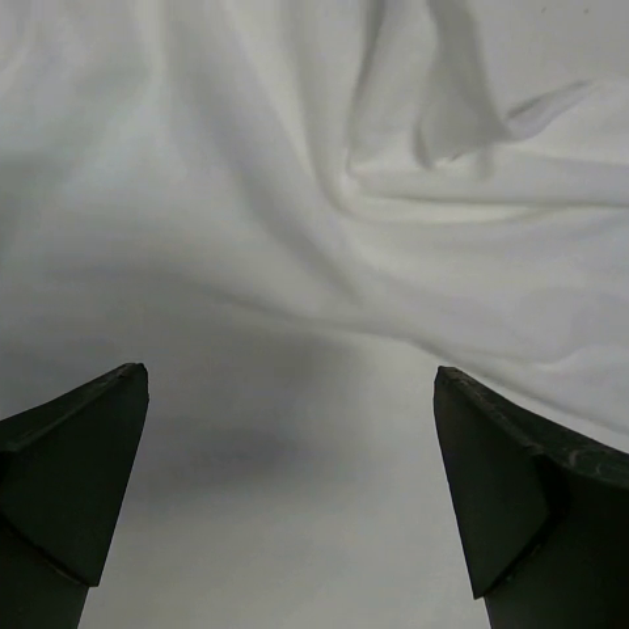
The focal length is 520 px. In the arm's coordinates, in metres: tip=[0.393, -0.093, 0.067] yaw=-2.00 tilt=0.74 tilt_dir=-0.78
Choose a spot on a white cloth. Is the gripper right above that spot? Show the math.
White cloth: pixel (139, 180)
Spot straight below the gripper: (251, 336)
Error right in the image: about -0.039 m
Error up in the image: about 0.058 m
Image right, in the arm's axes = (cos(yaw), sin(yaw)) = (cos(-2.00), sin(-2.00)) = (-0.416, -0.909)
Image up, in the arm's axes = (-sin(yaw), cos(yaw)) = (0.909, -0.416)
Move = error right * image right + error up * image up = -0.039 * (-0.416, -0.909) + 0.058 * (0.909, -0.416) = (0.069, 0.011) m
Goal = tip + move = (0.393, -0.093) + (0.069, 0.011) = (0.462, -0.082) m
Distance to move = sqrt(0.069^2 + 0.011^2) = 0.070 m
Lined up (within 0.02 m)? 0.070 >= 0.02, so no
